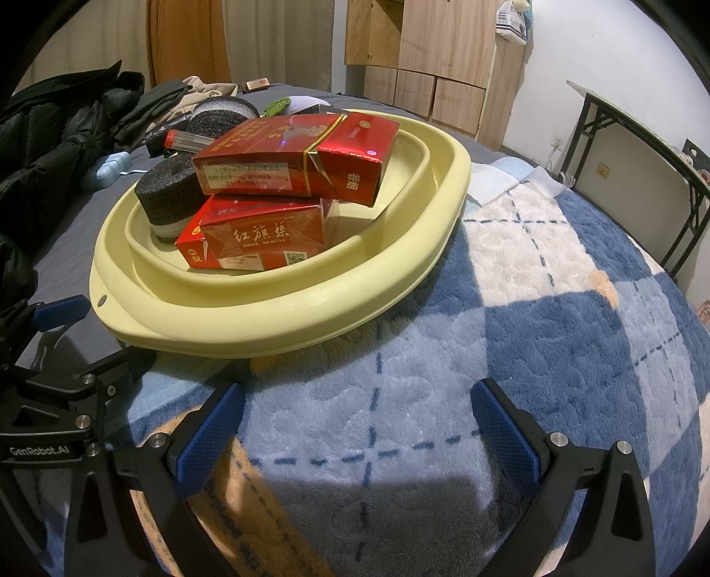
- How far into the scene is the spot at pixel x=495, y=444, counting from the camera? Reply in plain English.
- 8.0 cm from the camera.
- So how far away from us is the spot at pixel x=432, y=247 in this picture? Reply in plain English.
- About 10.3 cm.
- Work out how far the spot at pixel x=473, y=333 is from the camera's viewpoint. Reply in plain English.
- I'd estimate 11.7 cm.
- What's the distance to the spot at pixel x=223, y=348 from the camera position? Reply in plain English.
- I'd say 8.4 cm.
